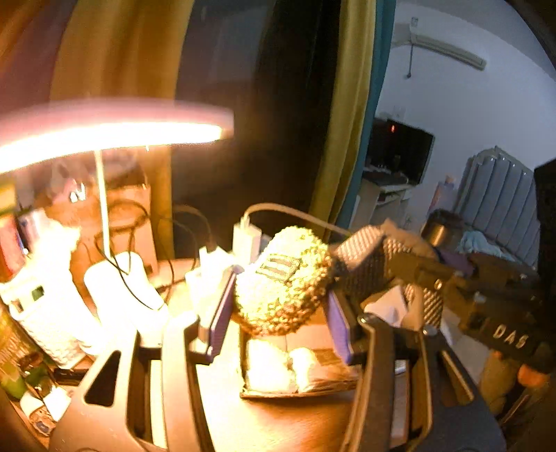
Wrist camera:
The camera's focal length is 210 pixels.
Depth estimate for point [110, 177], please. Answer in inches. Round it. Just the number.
9
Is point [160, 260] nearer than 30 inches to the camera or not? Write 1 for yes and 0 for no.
1
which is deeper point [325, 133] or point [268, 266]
point [325, 133]
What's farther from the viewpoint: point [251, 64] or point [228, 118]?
point [251, 64]
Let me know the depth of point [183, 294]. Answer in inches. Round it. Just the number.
12
